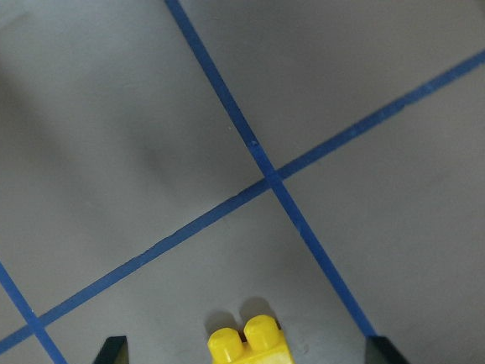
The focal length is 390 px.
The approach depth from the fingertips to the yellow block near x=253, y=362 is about 13cm.
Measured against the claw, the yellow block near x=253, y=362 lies right.
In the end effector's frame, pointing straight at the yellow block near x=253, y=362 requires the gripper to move down.
